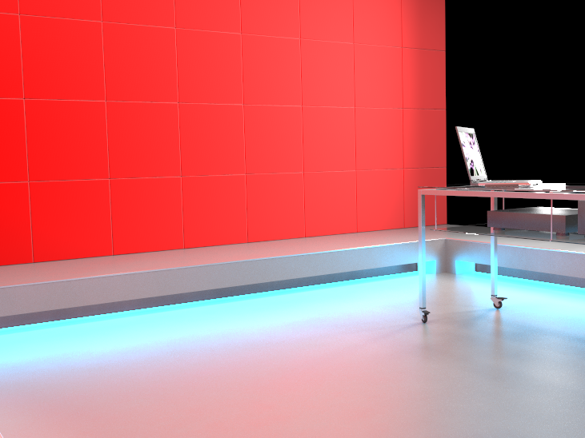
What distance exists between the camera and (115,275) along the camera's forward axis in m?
3.83

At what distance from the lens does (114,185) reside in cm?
462

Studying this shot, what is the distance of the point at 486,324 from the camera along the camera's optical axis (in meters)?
3.51

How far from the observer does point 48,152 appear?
14.4 ft

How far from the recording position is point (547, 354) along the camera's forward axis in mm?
2954

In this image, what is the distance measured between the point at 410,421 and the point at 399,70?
409 cm

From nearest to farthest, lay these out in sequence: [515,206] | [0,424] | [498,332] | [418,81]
[0,424] → [498,332] → [515,206] → [418,81]

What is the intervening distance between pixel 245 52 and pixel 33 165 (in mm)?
1685

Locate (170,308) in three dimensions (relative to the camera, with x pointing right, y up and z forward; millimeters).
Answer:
(-707, -518, 4127)

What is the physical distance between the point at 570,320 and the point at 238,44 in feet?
9.53

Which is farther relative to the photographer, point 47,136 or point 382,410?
point 47,136

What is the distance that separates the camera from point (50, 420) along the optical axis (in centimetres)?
234

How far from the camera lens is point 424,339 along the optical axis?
3.26 m

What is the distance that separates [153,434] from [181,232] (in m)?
2.77

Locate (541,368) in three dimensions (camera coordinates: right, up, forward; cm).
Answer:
(97, -58, 277)

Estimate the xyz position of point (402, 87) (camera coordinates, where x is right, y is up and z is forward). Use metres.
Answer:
(0.92, 1.09, 5.88)

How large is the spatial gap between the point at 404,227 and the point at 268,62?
1.83 metres

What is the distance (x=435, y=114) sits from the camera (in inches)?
240

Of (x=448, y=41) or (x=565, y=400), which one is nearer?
(x=565, y=400)

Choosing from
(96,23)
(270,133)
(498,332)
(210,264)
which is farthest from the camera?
(270,133)

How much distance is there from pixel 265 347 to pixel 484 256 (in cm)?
220

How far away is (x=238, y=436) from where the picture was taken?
2159 mm

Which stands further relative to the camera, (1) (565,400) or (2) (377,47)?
(2) (377,47)
